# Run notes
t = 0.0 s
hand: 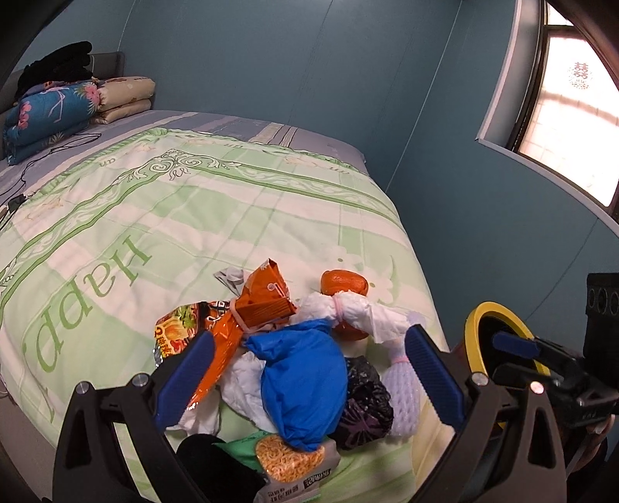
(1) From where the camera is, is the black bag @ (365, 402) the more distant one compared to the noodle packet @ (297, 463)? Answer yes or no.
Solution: Yes.
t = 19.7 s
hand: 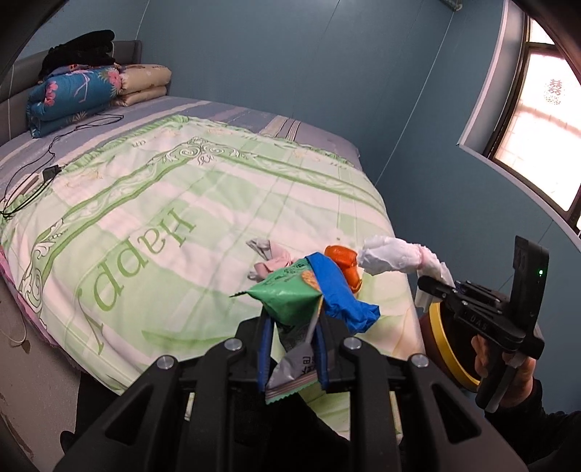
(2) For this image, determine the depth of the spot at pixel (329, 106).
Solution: 1459mm.
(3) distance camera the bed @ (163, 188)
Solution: 419mm.
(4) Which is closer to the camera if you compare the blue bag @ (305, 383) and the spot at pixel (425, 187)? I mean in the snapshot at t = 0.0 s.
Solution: The blue bag @ (305, 383).
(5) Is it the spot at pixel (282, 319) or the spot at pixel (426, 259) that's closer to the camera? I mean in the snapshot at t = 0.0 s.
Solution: The spot at pixel (282, 319).
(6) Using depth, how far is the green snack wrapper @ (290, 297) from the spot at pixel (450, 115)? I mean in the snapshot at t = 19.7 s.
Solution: 1393mm.
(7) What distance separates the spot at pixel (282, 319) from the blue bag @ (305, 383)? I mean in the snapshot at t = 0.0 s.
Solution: 60mm.
